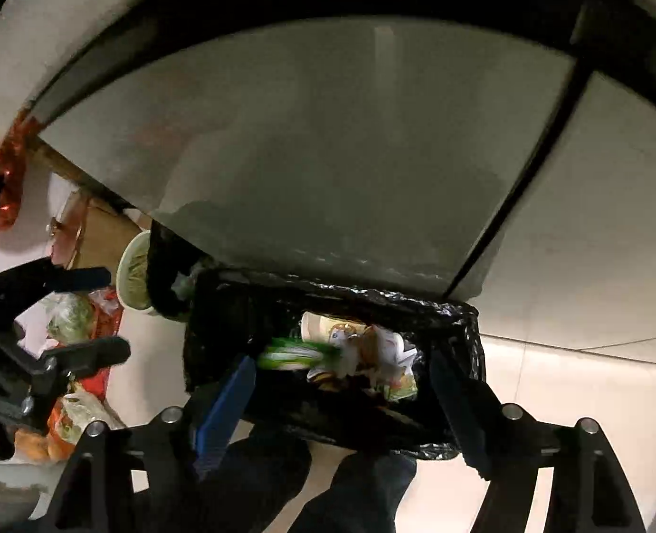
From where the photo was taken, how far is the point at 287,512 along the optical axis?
0.51 m

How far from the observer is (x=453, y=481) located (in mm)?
455

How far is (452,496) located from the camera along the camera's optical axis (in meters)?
0.44

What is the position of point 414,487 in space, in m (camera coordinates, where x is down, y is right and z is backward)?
(0.470, 0.181, -0.472)

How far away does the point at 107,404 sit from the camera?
0.75 metres

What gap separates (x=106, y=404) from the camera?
0.75 metres

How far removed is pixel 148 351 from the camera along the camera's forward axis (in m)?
0.76

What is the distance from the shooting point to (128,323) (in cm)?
81.2

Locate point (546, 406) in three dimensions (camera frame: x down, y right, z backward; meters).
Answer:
(0.280, 0.442, -0.417)

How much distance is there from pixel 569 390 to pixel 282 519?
729mm

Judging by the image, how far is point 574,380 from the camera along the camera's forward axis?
418mm

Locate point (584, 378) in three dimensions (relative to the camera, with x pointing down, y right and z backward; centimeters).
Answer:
(23.6, 55.0, -41.1)

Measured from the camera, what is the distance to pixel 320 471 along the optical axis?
0.55 meters
